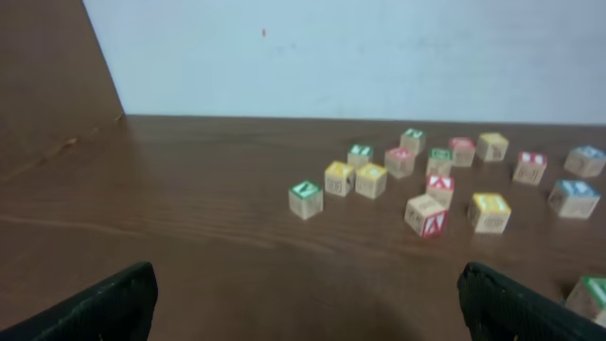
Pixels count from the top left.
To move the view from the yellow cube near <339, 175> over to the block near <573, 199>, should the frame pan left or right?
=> right
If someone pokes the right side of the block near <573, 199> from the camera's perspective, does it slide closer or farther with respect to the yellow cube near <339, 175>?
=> closer
